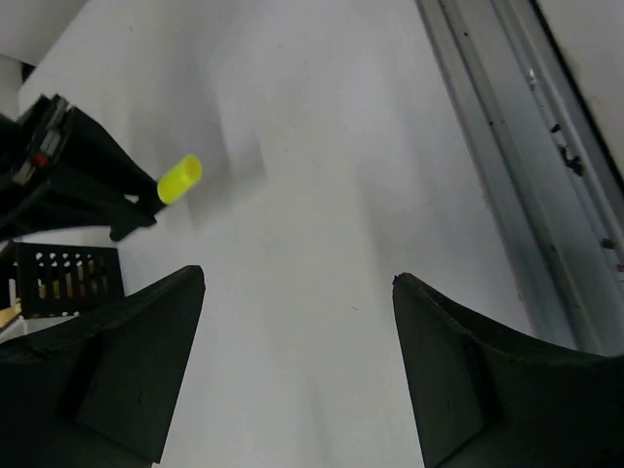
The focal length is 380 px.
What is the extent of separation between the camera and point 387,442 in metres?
0.26

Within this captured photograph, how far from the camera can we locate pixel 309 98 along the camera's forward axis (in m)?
0.32

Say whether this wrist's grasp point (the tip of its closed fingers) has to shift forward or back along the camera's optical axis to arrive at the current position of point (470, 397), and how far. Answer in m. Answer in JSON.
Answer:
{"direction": "back", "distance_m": 0.070}

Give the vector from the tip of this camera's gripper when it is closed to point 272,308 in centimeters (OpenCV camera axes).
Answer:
(-2.8, 4.4, 17.6)

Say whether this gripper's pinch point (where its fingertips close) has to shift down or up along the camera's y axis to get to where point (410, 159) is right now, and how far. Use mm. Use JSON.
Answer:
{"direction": "up", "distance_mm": 71}

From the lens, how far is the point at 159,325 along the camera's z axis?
0.11 metres

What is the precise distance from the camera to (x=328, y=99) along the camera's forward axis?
0.31 metres

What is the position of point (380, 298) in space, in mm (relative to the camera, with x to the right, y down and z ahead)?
(49, 44, 272)

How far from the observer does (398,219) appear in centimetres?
27.0

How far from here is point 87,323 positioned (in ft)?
0.30

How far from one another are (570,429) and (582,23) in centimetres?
24.4

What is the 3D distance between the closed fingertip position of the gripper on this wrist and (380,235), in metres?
0.14

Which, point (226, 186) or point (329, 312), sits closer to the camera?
point (329, 312)

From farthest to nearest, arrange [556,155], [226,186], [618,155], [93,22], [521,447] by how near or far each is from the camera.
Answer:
1. [93,22]
2. [226,186]
3. [556,155]
4. [618,155]
5. [521,447]

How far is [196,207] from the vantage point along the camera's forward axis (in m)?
0.39

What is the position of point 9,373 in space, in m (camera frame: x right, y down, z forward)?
(-0.044, 0.020, 0.055)

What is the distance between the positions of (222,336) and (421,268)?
198 millimetres

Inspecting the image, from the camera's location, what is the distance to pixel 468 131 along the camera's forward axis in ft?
0.82

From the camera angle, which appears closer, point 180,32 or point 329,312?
point 329,312

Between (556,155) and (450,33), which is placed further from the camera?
(450,33)

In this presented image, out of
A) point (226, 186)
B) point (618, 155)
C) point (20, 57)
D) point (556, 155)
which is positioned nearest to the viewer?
point (618, 155)

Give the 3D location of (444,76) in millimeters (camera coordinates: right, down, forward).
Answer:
(91, -111, 262)

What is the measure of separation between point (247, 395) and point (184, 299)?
0.23 m

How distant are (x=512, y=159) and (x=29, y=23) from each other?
31.83 inches

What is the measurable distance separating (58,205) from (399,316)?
244 mm

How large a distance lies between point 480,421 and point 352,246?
0.21 meters

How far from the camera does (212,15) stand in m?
0.41
